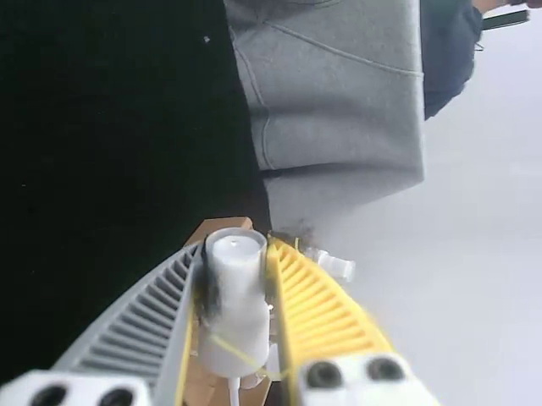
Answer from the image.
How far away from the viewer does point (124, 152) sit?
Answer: 29.7 cm
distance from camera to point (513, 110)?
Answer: 110.5 cm
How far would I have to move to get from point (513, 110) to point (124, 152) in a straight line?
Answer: 117.6 cm
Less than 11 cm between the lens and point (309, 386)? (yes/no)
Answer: yes
